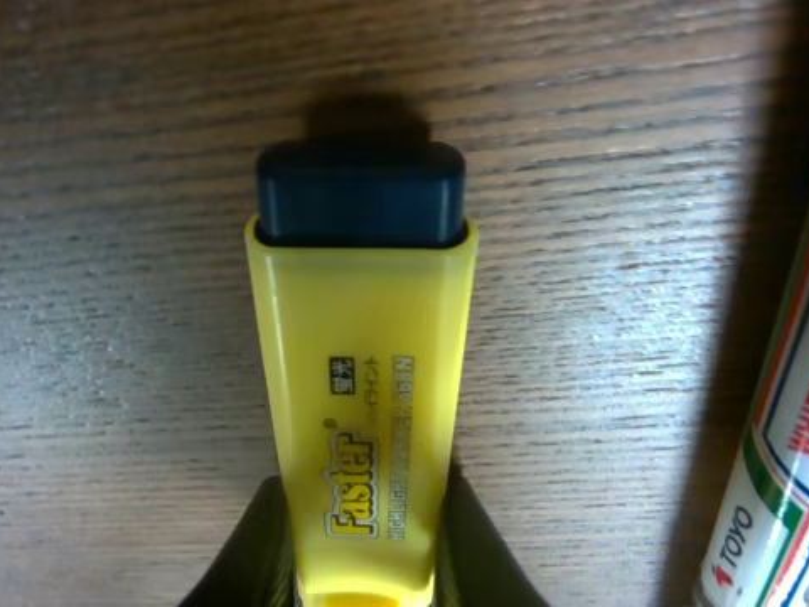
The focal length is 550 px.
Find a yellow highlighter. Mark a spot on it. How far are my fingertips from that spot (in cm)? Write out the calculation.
Where the fingertips would meet: at (366, 502), depth ≈ 9.5 cm
Yellow highlighter: at (359, 236), depth ≈ 5.9 cm
Forward = object depth − fingertip depth = 5.9 − 9.5 = -3.6 cm
Right of the fingertips ≈ -0.1 cm
Down from the fingertips ≈ -4.2 cm
Distance = √(forward² + right² + down²) = √((-3.6)² + (-0.1)² + (-4.2)²) = 5.5 cm
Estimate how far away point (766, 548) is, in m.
0.08
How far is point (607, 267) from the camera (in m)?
0.07
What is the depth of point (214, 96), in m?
0.06
